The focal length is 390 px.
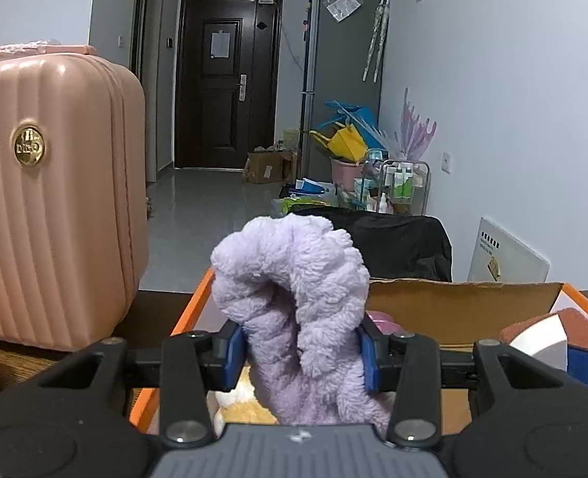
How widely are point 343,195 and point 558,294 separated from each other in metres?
2.259

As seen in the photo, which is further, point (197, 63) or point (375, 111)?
point (197, 63)

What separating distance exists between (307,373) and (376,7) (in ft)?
9.779

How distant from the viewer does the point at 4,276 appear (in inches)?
9.52

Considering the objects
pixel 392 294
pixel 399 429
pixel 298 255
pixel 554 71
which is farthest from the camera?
pixel 554 71

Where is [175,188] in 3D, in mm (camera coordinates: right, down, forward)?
(-1172, -492, 3737)

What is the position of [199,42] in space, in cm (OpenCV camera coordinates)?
(-110.8, -226.8, 405.0)

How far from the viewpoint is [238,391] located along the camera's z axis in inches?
8.18

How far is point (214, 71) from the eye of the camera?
4.196 meters

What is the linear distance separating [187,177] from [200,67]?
1314 millimetres

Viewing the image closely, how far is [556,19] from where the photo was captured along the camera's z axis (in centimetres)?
82.0

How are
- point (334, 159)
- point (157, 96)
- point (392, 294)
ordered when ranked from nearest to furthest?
point (392, 294) → point (334, 159) → point (157, 96)

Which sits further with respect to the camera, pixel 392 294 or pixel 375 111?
pixel 375 111

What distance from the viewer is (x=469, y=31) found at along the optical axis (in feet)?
4.444

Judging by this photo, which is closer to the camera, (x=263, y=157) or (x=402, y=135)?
(x=402, y=135)

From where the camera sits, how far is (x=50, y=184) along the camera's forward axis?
221mm

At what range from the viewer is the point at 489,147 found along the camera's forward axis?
1296 mm

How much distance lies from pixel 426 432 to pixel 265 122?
465.0cm

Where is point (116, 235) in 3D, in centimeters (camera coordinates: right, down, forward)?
(-13.8, -0.2, 28.3)

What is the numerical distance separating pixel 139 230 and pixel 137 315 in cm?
8.5

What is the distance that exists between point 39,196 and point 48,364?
0.481 feet

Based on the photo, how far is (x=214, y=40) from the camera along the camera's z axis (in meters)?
4.056

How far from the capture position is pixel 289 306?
0.441ft
